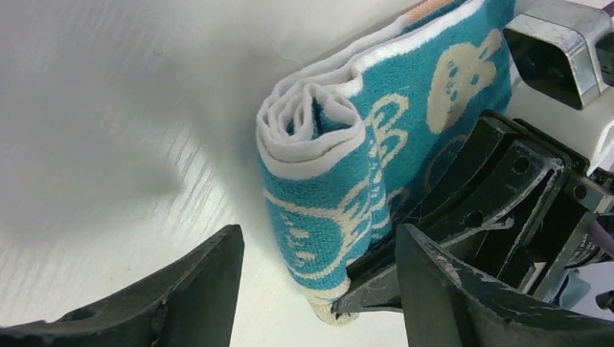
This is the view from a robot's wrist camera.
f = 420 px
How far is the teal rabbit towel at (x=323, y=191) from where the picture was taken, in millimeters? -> 152 mm
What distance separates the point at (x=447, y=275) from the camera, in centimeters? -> 9.3 cm
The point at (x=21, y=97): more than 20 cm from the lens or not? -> no
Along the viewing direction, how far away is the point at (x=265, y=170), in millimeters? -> 149 mm
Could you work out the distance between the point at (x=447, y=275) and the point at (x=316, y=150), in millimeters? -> 65 mm
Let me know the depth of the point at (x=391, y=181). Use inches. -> 8.6 in
